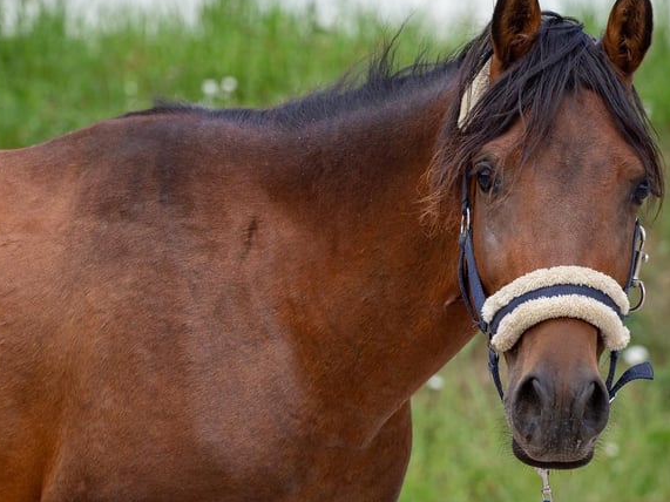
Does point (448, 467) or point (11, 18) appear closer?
point (448, 467)

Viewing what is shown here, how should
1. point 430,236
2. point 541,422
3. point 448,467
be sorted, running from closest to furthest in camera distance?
point 541,422 < point 430,236 < point 448,467

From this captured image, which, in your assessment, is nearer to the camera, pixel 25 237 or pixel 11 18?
pixel 25 237

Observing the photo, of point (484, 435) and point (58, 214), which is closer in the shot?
point (58, 214)

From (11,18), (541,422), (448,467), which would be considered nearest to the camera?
(541,422)

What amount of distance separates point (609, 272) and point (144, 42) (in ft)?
42.6

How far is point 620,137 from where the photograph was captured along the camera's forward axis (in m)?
5.11

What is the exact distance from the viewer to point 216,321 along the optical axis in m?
5.64

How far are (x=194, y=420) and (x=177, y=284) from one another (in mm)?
388

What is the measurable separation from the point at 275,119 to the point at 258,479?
125 cm

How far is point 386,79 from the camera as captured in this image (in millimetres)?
6225

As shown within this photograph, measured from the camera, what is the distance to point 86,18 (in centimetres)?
1762

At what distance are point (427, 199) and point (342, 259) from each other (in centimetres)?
45

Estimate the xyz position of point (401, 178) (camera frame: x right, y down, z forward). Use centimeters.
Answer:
(17, -18, 583)

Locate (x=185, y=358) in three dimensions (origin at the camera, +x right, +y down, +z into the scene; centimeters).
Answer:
(-36, 26, 555)

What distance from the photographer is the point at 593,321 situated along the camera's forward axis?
192 inches

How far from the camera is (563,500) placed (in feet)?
44.0

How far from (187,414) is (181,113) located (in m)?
1.27

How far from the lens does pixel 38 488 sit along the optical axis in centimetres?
578

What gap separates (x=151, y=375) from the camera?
218 inches

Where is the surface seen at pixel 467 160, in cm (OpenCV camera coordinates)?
(30, -21, 526)

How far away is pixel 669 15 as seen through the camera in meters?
18.7

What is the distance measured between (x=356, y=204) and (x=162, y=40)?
38.7 ft
